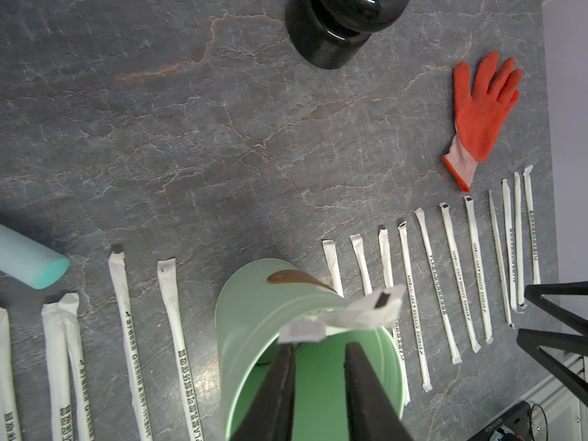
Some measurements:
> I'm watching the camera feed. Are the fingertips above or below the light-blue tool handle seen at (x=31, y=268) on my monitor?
below
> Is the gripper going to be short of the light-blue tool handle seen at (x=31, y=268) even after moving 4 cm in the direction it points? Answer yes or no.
yes
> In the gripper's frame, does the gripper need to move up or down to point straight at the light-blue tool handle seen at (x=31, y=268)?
down
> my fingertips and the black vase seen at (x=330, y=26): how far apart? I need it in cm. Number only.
26.6
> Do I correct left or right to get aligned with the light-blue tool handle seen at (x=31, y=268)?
left
